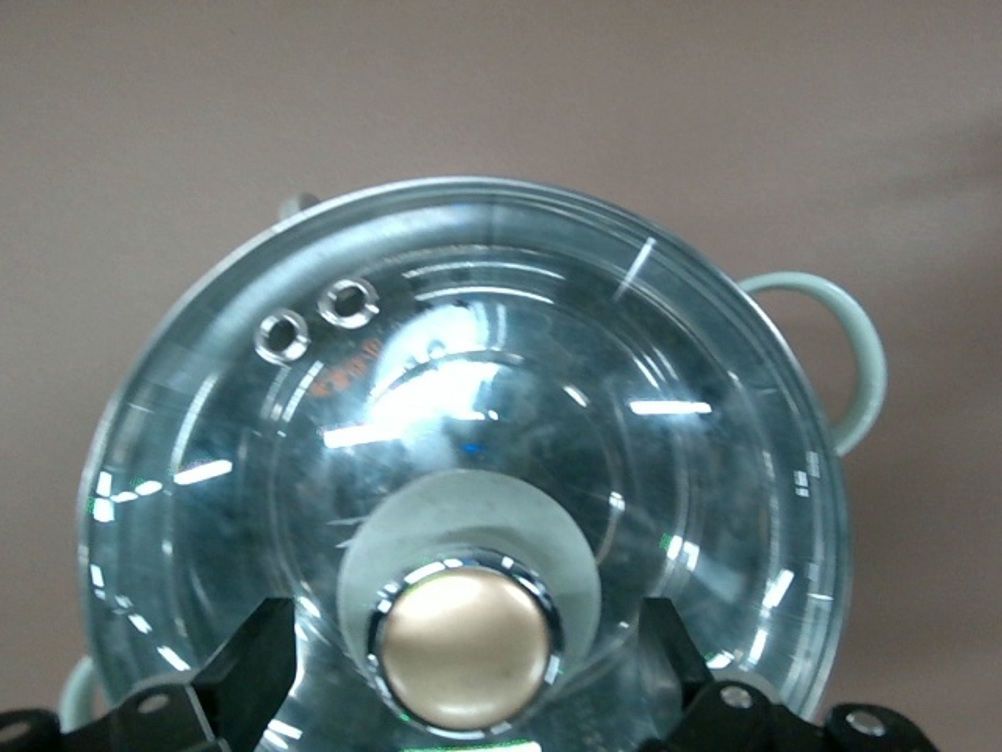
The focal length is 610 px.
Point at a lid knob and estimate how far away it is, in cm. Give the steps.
Position in the image: (467, 646)
Edges: (391, 692), (537, 604)
Apparent size = √((537 − 391)² + (692 − 604)²) = 170 px
Actual size ≈ 3.9 cm
Distance = focal length × actual size ÷ apparent size = 610 × 3.9 ÷ 170 = 14.0 cm
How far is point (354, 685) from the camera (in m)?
0.229
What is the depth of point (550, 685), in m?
0.142
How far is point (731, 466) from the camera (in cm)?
20.4
